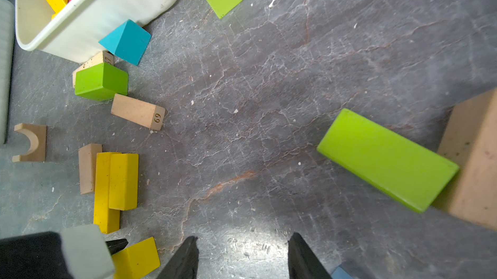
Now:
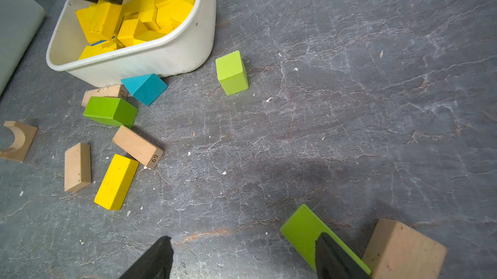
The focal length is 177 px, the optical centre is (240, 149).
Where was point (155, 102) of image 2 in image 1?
[143, 58]
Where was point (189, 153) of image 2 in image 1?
[192, 101]
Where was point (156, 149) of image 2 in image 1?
[155, 107]
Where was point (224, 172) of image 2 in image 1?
[235, 110]
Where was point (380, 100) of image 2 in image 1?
out of view
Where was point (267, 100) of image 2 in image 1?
[270, 4]
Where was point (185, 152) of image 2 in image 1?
[188, 102]
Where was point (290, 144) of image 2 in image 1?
[311, 49]
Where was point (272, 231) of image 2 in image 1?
[305, 160]
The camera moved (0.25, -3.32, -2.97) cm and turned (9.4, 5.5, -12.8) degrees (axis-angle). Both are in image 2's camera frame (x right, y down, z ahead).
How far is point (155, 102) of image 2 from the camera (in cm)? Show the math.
Match in image 1: (143, 58)
Lens distortion: small, but non-square pixels can throw off triangulation
Depth by eye ≈ 25.9 cm
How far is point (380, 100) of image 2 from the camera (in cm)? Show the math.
Match in image 1: out of view, so can't triangulate
Depth by eye ≈ 17.6 cm
